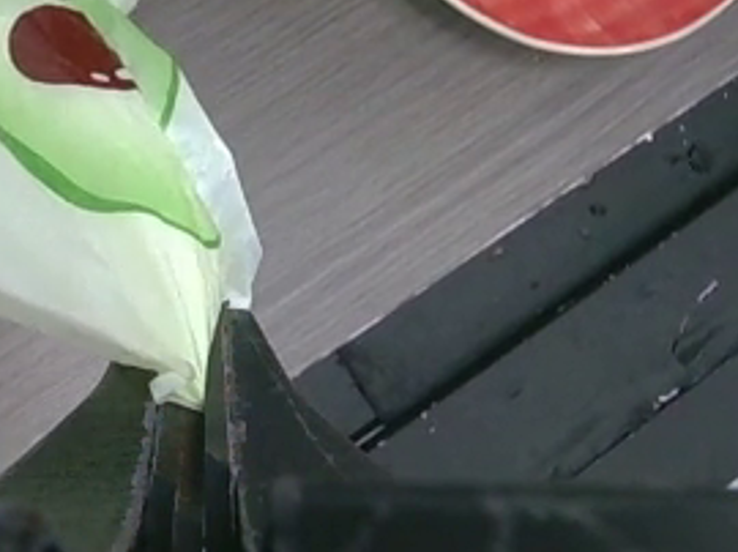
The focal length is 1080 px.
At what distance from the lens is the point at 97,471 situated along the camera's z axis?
0.084 metres

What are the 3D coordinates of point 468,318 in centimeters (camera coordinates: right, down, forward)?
(4.3, 1.8, 49.3)

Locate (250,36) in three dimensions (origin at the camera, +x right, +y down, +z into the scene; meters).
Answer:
(-0.051, -0.103, 0.455)

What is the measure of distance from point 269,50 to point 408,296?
12.1 cm

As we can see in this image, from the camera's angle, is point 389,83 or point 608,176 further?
point 608,176

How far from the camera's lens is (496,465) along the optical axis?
47.4cm

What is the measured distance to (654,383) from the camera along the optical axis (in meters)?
0.499

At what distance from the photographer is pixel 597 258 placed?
1.696ft

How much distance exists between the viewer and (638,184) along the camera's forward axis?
0.523 m

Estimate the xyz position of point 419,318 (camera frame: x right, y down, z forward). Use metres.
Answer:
(0.021, 0.018, 0.481)

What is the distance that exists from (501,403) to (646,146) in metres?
0.146

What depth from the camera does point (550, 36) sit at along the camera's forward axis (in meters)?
0.469

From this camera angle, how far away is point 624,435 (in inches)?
19.40

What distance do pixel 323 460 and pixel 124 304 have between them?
0.118 feet

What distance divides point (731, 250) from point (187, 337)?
43.8 cm

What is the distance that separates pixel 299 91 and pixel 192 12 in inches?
2.25

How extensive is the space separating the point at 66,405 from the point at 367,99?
18.2 cm

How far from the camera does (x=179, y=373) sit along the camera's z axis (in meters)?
0.111

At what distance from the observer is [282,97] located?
1.501 feet
